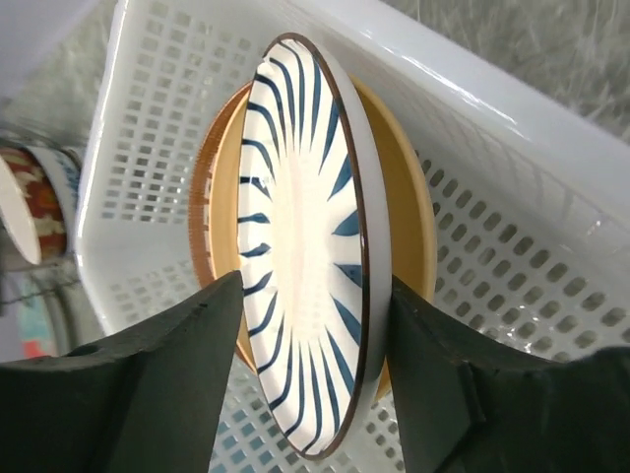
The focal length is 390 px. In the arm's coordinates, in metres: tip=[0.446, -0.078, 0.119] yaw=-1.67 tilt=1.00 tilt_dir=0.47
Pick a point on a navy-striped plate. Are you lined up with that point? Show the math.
Navy-striped plate: at (313, 222)
Going straight down, the gripper lands at: (310, 281)
Error right in the picture: about 0.002 m
Error up in the picture: about 0.023 m
Picture right, in the arm's axes = (cos(yaw), sin(yaw)) = (cos(-1.67), sin(-1.67)) = (-0.099, -0.995)
Picture up, in the arm's axes = (-sin(yaw), cos(yaw)) = (0.995, -0.099)
Move = error right * picture right + error up * picture up = 0.002 * (-0.099, -0.995) + 0.023 * (0.995, -0.099) = (0.023, -0.004) m
New position = tip + move = (0.446, -0.078) + (0.023, -0.004) = (0.469, -0.082) m
Distance to move = sqrt(0.023^2 + (-0.004)^2) = 0.023 m
Lined up (within 0.02 m)? 0.023 >= 0.02, so no
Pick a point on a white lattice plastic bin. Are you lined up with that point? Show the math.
White lattice plastic bin: at (554, 290)
Going straight down, the gripper lands at: (310, 281)
Error right in the picture: about 0.067 m
Error up in the picture: about -0.011 m
Picture right, in the arm's axes = (cos(yaw), sin(yaw)) = (cos(-1.67), sin(-1.67)) = (-0.099, -0.995)
Picture up, in the arm's axes = (-sin(yaw), cos(yaw)) = (0.995, -0.099)
Move = error right * picture right + error up * picture up = 0.067 * (-0.099, -0.995) + (-0.011) * (0.995, -0.099) = (-0.018, -0.066) m
New position = tip + move = (0.446, -0.078) + (-0.018, -0.066) = (0.428, -0.144) m
Distance to move = sqrt((-0.018)^2 + (-0.066)^2) = 0.068 m
Lined up (within 0.02 m)? 0.068 >= 0.02, so no
